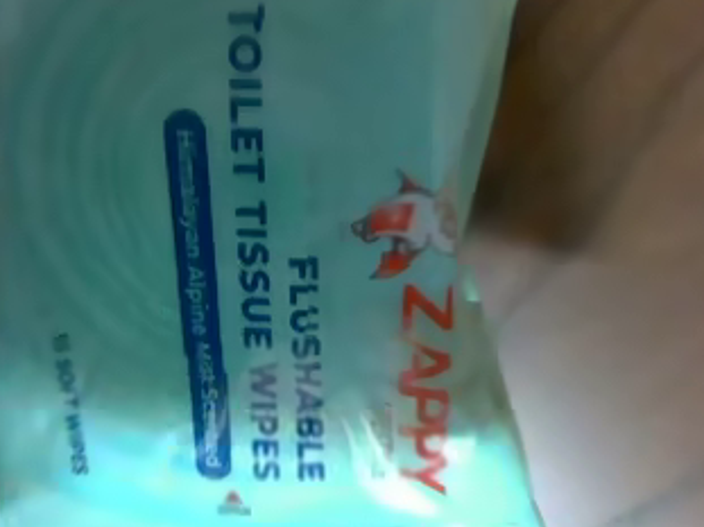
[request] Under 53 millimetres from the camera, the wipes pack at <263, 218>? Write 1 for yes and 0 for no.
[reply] 0
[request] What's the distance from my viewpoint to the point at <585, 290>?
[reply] 129 millimetres
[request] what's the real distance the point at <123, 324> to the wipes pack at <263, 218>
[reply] 22 millimetres
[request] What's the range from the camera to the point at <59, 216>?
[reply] 87 millimetres
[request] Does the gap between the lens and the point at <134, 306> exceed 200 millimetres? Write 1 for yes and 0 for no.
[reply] 0
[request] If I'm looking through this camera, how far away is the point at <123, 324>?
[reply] 90 millimetres
